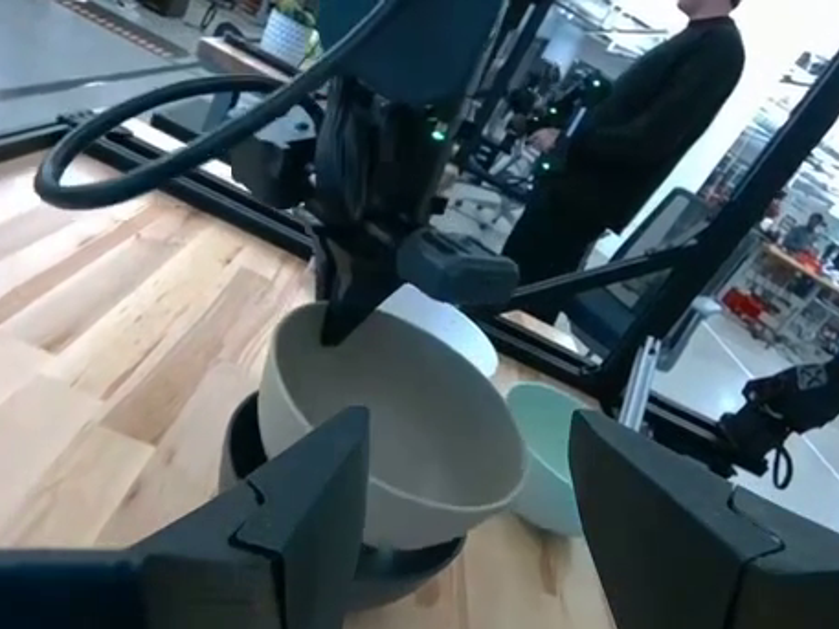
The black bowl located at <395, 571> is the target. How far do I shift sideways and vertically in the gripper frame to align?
2.5 cm to the left and 14.6 cm down
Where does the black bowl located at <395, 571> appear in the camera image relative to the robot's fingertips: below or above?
Below
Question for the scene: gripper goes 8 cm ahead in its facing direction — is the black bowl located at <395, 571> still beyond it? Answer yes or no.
Yes
